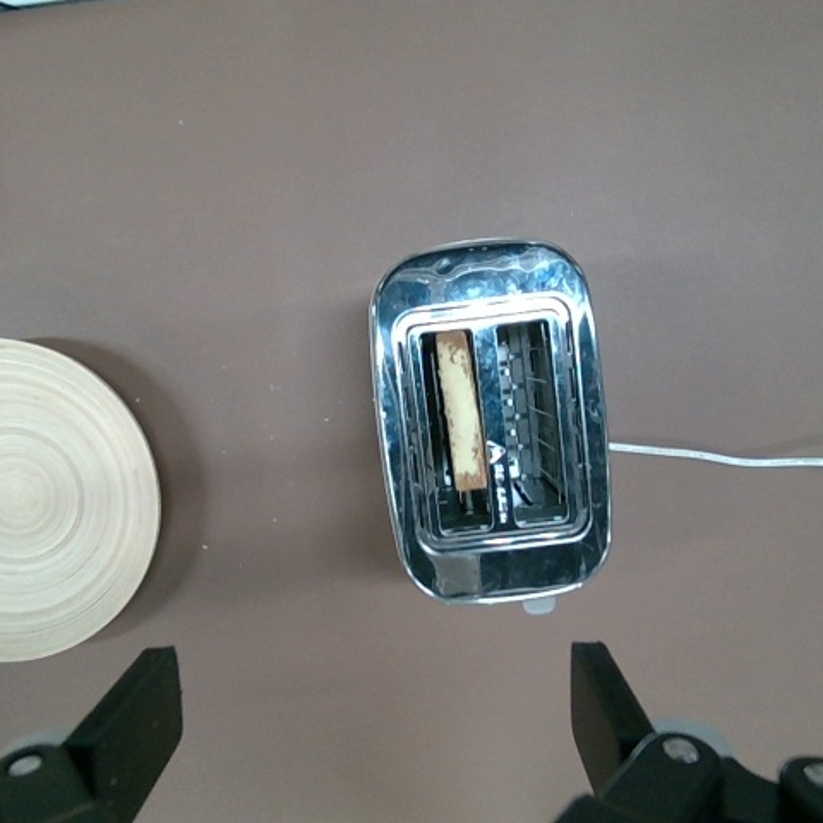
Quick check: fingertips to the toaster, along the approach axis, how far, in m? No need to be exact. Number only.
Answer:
0.30
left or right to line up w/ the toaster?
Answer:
right
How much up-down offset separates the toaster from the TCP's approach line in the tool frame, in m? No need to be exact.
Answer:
0.03 up
